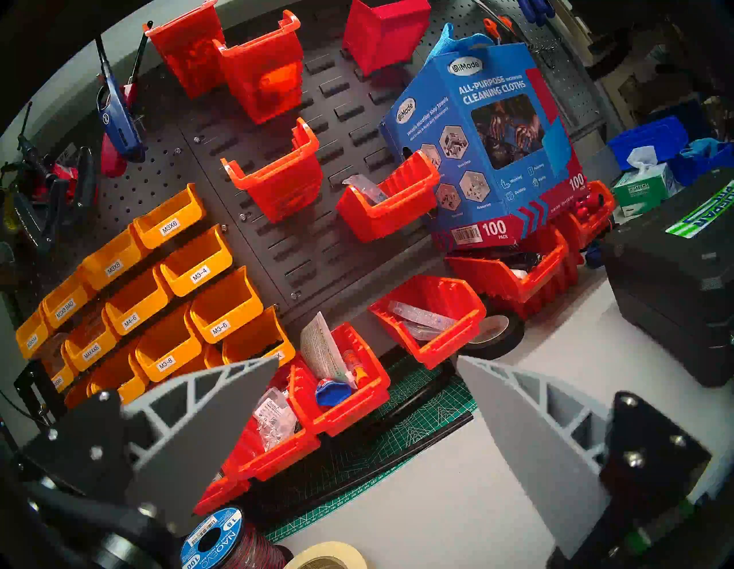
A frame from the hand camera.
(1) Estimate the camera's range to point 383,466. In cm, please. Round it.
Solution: roughly 33 cm
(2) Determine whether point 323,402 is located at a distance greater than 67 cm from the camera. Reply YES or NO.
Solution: NO
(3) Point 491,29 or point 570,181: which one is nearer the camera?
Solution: point 570,181
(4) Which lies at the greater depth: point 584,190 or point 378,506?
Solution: point 584,190
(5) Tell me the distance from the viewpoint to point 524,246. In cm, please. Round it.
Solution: roughly 39 cm
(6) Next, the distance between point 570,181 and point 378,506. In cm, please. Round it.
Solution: roughly 48 cm
